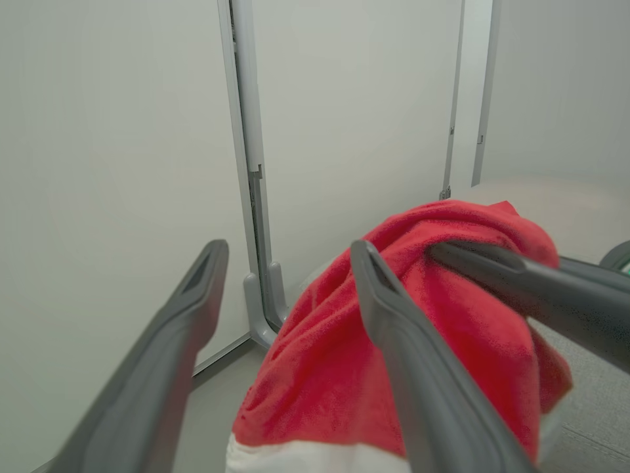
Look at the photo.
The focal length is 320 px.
(1) Check whether the distance from the camera to the cloth at column 312, row 382 is below 5 cm. Write 1 for yes and 0 for no.
Solution: 0
(2) Looking at this photo, what's the depth of the point at column 294, row 56? No need to be exact.
Solution: 72 cm.
(3) Can you tell if the point at column 78, row 288 is closer to the camera than the point at column 386, row 326? Write 1 for yes and 0 for no.
Solution: 0
